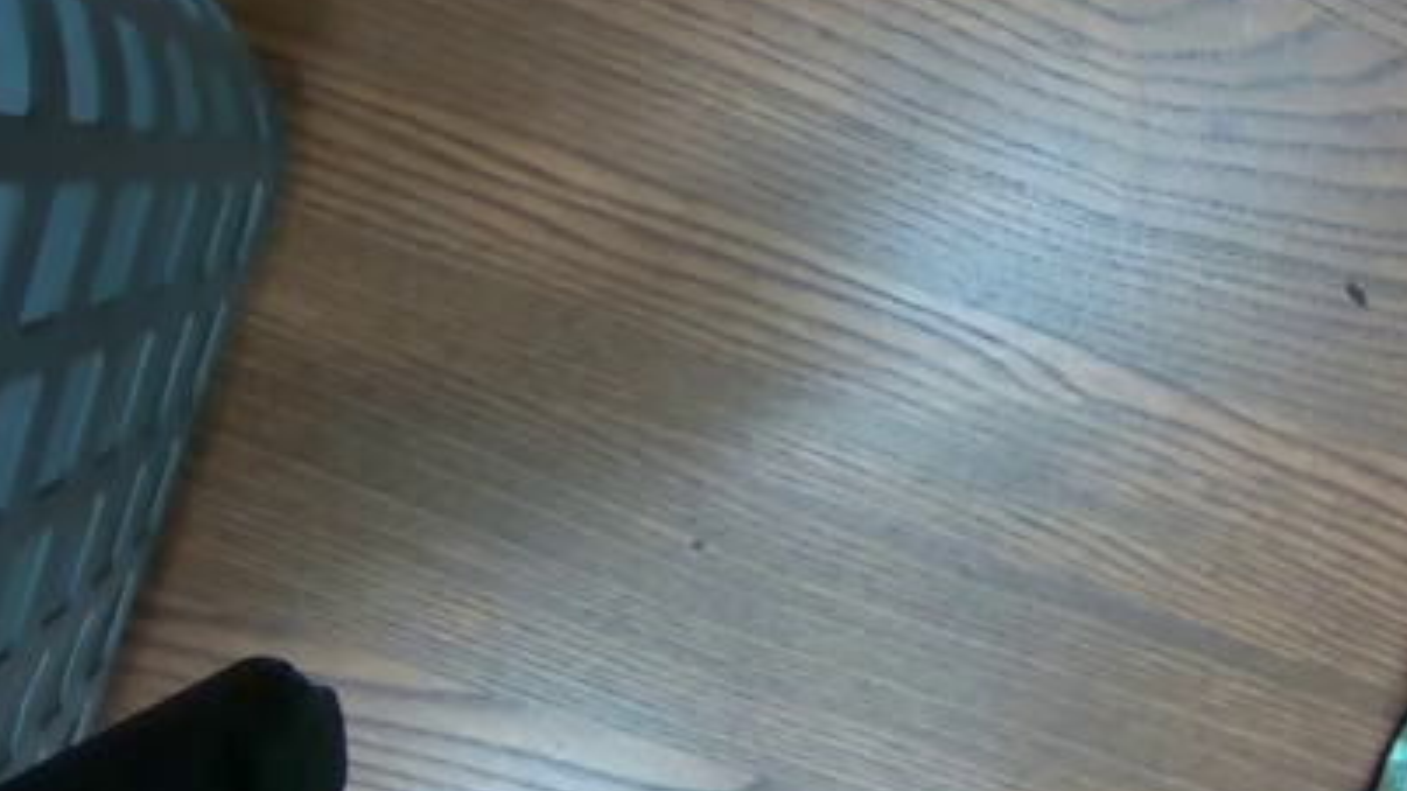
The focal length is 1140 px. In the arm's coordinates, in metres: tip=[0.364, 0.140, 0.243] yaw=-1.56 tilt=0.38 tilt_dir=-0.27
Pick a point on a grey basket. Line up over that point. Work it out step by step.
Grey basket: pixel (12, 134)
Spot straight below the gripper: (775, 361)
Error right in the picture ~ -0.114 m
Error up in the picture ~ 0.053 m
Picture right, in the arm's axes = (cos(yaw), sin(yaw)) = (cos(-1.56), sin(-1.56)) = (0.011, -1.000)
Picture up, in the arm's axes = (-sin(yaw), cos(yaw)) = (1.000, 0.011)
Move = error right * picture right + error up * picture up = -0.114 * (0.011, -1.000) + 0.053 * (1.000, 0.011) = (0.052, 0.115) m
Target = tip + move = (0.364, 0.140) + (0.052, 0.115) = (0.416, 0.255) m
Distance to move = sqrt(0.052**2 + 0.115**2) = 0.126 m
Lined up before the move (within 0.02 m)? 0.126 >= 0.02, so no
